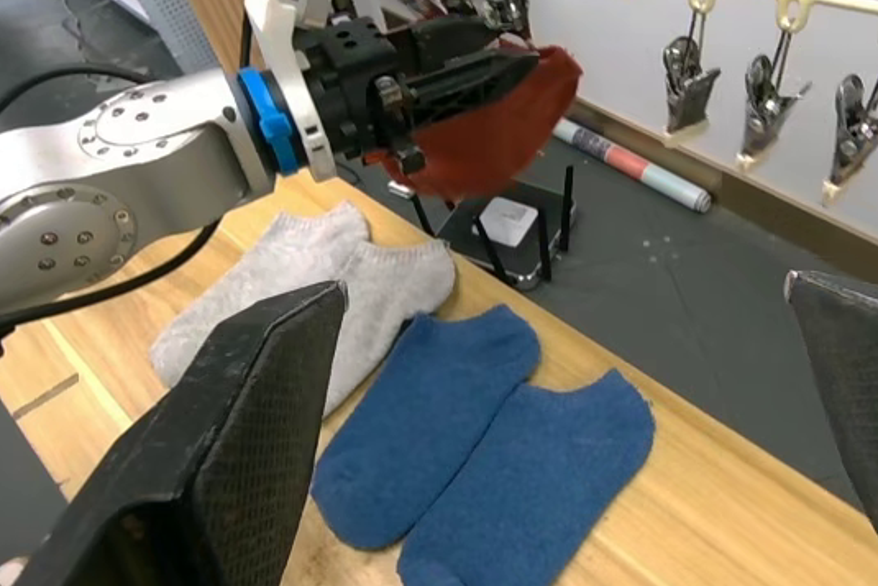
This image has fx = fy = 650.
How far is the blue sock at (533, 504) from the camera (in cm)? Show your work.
Physical size ≈ 7.5 cm
Edge pixels: (471, 458), (582, 542)
Size in pixels = √((582 - 471)² + (542 - 458)²) = 139 px
Depth = focal length × physical size / size in pixels = 650 × 7.5 / 139 = 35.1 cm
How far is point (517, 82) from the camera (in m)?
0.315
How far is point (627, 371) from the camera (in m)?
0.400
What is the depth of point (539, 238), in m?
1.234
